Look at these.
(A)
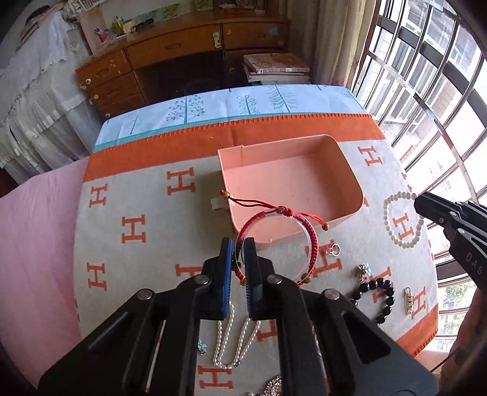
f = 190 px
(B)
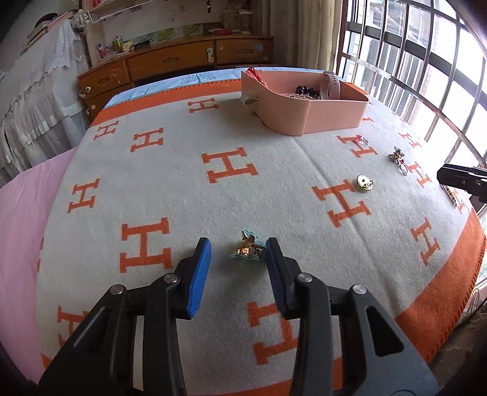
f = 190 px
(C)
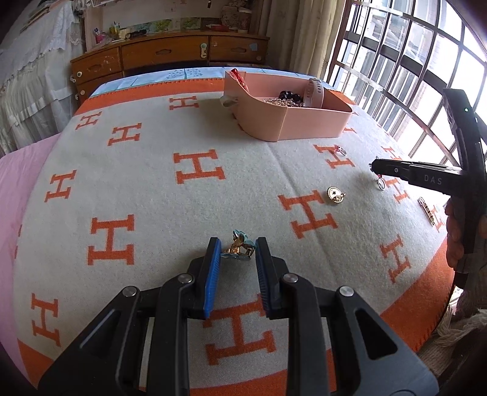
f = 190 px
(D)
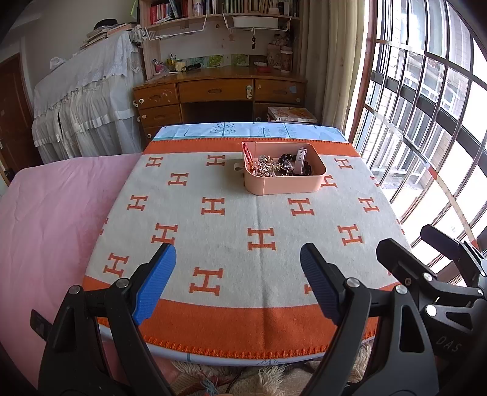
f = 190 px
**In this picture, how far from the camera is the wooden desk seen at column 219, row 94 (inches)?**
43.2 inches, roughly.

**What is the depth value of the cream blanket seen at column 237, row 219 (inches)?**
Approximately 13.5 inches.

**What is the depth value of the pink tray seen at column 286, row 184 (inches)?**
The depth is 14.5 inches.

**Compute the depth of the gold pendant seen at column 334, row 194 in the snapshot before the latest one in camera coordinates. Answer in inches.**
6.9 inches.

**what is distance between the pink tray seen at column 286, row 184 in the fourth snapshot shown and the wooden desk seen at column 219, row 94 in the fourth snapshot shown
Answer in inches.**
Looks like 38.5 inches.

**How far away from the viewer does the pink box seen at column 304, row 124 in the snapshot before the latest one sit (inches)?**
It's 8.4 inches away.

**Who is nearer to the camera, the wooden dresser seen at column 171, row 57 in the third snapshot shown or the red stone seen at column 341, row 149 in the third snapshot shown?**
Should be the red stone.

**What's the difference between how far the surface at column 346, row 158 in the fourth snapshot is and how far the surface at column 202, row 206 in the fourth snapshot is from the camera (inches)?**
Estimated 4.6 inches.

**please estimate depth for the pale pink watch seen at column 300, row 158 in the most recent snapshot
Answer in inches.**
It's about 14.9 inches away.

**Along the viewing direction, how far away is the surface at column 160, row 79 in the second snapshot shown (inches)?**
The camera is 34.2 inches from the surface at column 160, row 79 in the second snapshot shown.

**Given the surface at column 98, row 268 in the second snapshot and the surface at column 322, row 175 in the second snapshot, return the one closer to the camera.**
The surface at column 98, row 268 in the second snapshot is closer to the camera.

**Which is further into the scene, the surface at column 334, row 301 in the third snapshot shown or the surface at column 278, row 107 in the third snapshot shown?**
The surface at column 278, row 107 in the third snapshot shown, by depth.

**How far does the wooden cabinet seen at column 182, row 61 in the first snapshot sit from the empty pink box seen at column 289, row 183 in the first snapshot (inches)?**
roughly 37.6 inches

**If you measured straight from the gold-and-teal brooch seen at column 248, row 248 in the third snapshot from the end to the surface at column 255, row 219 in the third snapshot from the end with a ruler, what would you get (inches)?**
Straight line: 1.2 inches.

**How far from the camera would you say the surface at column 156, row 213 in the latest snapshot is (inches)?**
Roughly 13.9 inches from the viewpoint.

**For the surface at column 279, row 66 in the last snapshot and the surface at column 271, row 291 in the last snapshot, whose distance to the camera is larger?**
The farther one is the surface at column 279, row 66 in the last snapshot.

